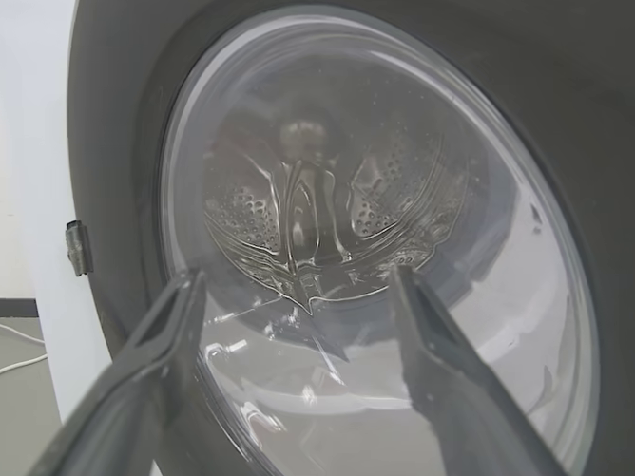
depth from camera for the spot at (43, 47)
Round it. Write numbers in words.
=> thirty-seven centimetres
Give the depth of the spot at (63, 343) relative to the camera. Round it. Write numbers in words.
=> forty-seven centimetres
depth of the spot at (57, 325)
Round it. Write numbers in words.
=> forty-six centimetres
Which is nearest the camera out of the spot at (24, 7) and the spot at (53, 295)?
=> the spot at (24, 7)
